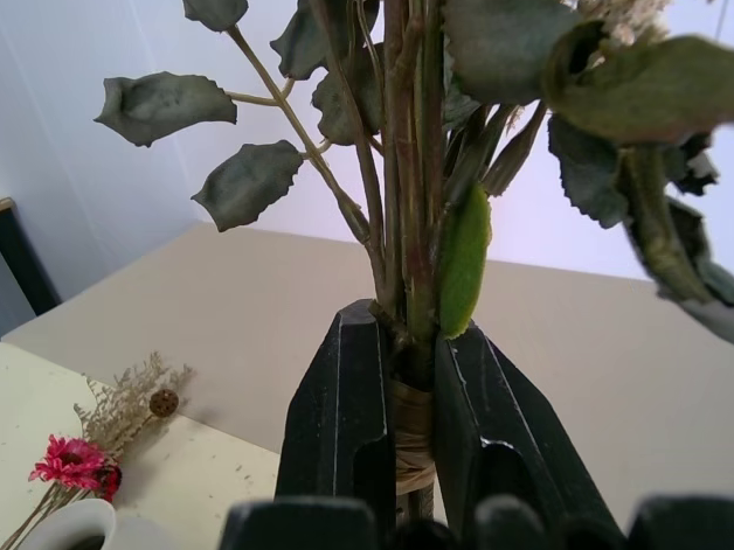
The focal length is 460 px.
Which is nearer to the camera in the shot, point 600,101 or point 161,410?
point 600,101

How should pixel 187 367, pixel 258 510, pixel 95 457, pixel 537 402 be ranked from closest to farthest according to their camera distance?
pixel 258 510 < pixel 537 402 < pixel 95 457 < pixel 187 367

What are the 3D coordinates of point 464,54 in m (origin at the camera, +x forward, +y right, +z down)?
(0.067, 0.014, -0.032)

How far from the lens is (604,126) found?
63mm

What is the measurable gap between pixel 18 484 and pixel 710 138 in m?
0.549

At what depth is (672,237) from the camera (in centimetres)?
6.8

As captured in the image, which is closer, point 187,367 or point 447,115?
point 447,115

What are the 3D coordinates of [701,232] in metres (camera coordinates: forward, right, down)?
(0.069, 0.050, -0.006)

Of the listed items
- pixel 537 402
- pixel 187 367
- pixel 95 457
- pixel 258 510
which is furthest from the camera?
pixel 187 367

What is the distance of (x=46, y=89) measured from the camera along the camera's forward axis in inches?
35.25

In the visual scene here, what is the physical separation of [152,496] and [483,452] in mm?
424

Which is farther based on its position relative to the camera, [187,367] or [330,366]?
[187,367]

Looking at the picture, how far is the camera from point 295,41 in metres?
0.094

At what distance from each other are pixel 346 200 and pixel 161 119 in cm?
3.9

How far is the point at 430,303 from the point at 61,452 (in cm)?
40.6

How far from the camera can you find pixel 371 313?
0.278ft

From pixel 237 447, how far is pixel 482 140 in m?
0.426

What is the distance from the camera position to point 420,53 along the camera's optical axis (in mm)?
71

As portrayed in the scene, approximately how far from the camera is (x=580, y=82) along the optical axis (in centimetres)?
6.3

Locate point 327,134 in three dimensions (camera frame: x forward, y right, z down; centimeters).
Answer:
(9.4, -0.8, -2.9)

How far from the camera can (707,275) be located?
6.9 centimetres

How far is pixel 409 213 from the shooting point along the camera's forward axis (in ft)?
0.250
